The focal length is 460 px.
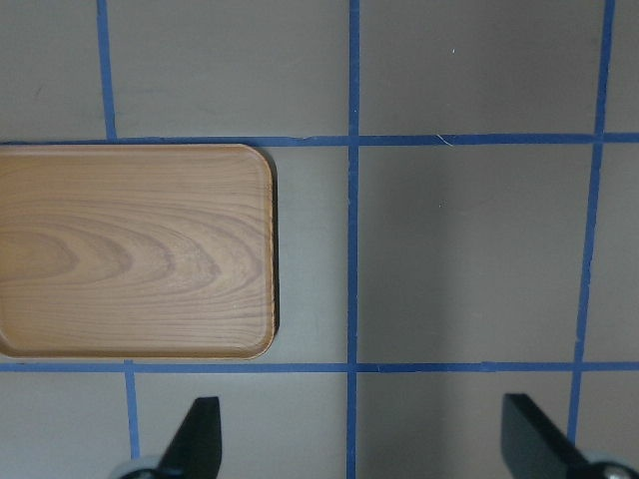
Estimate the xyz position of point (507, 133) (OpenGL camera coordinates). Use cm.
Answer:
(18.3, 10.7, -45.6)

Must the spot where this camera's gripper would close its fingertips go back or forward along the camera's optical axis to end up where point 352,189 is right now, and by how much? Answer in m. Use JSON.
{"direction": "forward", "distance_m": 0.307}

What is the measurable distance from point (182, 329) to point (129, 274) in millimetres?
80

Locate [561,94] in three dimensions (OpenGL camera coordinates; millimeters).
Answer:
(233, 143, -449)

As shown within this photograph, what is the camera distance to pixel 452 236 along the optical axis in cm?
47.4

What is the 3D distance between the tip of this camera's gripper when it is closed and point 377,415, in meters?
0.38

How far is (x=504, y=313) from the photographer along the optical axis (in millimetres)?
487

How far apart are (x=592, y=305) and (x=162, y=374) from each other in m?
0.46

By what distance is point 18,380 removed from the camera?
19.93 inches

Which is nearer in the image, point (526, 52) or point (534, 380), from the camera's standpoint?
point (526, 52)

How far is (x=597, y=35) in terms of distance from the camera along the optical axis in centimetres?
44.0

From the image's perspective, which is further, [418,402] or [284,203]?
[418,402]

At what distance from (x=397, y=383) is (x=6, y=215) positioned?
1.462 ft

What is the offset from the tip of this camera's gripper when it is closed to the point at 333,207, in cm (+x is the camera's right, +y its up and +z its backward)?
(-0.1, 9.2, -31.0)

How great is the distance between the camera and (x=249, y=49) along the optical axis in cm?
44.7

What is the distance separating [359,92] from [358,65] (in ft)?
0.08

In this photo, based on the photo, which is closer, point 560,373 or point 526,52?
point 526,52

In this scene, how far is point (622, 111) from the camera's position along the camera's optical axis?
45.1cm

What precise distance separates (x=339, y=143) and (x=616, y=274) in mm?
316

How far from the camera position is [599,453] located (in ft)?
1.68

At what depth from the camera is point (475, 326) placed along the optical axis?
1.606ft

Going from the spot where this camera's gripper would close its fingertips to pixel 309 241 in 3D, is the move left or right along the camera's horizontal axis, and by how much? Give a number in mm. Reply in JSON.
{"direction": "left", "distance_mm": 26}

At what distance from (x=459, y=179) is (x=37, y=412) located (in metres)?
0.52

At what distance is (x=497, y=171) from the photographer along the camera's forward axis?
46.2 cm

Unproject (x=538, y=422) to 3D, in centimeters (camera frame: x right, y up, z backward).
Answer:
(5.9, -4.9, -12.6)
